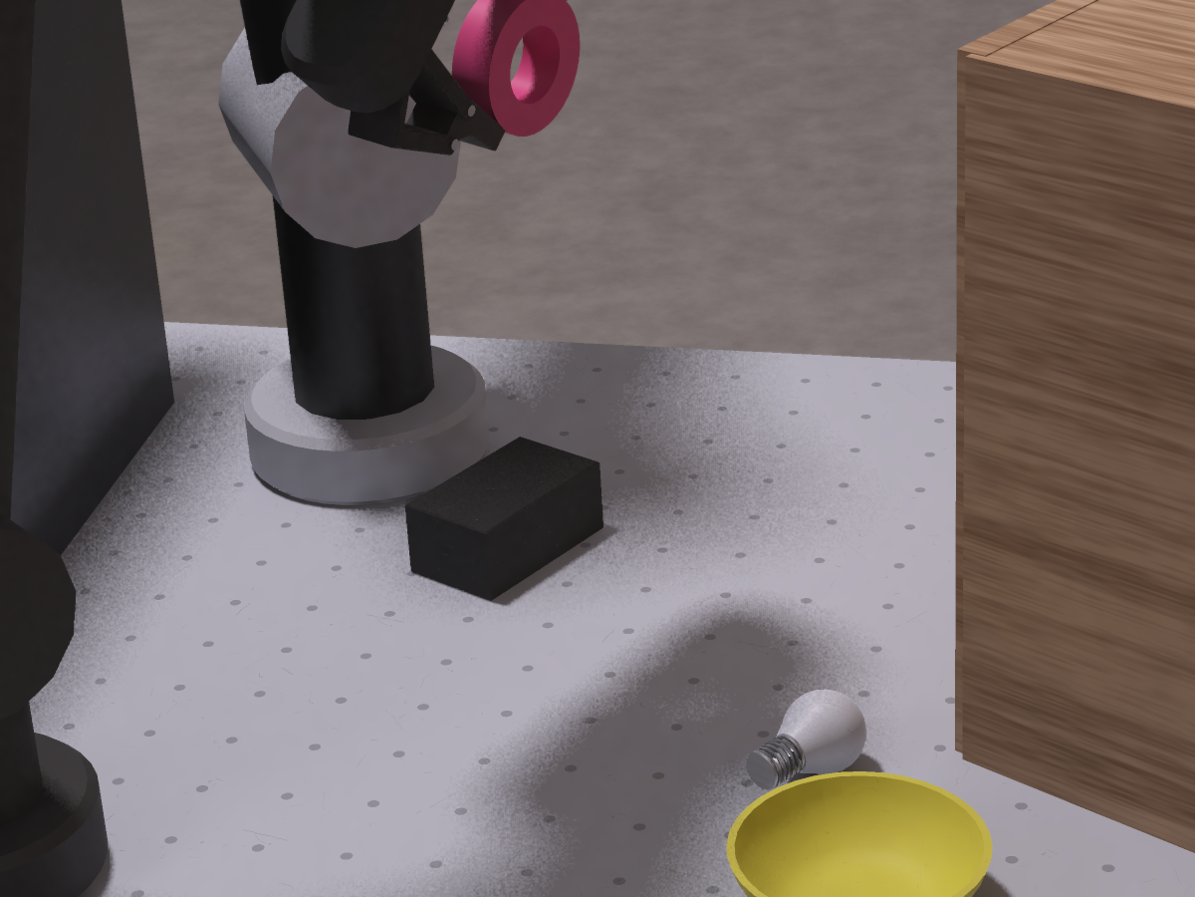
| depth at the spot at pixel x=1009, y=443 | 3.6 ft |
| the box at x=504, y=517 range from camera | 4.3 ft |
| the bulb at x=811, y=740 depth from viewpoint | 3.8 ft |
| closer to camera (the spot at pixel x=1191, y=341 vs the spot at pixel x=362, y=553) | the spot at pixel x=1191, y=341 |
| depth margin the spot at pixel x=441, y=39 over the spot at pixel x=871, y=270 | 2.6 ft |
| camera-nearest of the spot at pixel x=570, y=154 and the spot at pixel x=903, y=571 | the spot at pixel x=903, y=571 |
